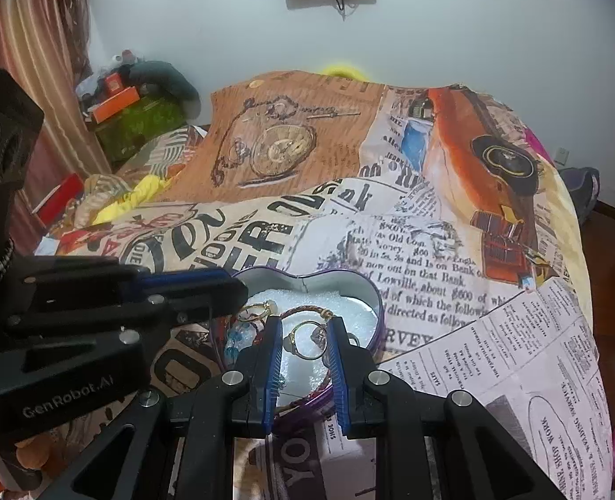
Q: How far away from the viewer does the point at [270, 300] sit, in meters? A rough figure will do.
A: Roughly 0.17 m from the viewpoint.
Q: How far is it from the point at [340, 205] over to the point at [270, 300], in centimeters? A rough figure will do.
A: It comes to 15 cm.
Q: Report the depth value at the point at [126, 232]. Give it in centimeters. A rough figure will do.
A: The camera is 29 cm from the point at [126, 232].
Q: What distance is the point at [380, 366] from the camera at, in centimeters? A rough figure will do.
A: Estimated at 15 cm.
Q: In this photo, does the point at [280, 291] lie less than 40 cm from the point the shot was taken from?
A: yes
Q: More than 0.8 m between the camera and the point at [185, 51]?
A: yes
